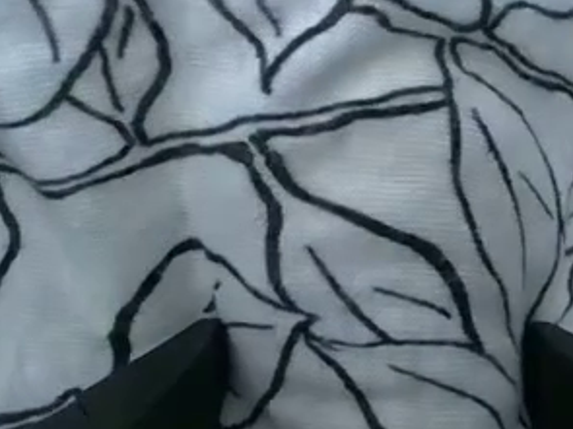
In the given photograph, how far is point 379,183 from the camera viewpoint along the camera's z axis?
79 mm

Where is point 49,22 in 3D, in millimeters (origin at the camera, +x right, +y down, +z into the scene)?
(-31, -25, 86)

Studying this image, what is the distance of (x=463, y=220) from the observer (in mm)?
79

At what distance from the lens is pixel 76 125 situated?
0.290 feet

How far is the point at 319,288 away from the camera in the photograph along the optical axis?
79 millimetres

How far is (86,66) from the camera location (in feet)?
0.28

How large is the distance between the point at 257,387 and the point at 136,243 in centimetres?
2.6

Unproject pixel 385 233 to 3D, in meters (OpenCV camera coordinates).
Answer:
(0.012, 0.002, 0.078)

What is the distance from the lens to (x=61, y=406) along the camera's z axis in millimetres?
91

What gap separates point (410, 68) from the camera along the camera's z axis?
8.0cm

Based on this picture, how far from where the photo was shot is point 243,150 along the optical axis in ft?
0.27

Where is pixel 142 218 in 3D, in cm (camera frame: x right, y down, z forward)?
(-2.0, 0.1, 8.9)

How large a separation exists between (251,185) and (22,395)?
0.152 ft

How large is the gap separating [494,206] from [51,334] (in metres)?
0.07

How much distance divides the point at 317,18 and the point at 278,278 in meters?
0.03

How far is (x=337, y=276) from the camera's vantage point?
79mm
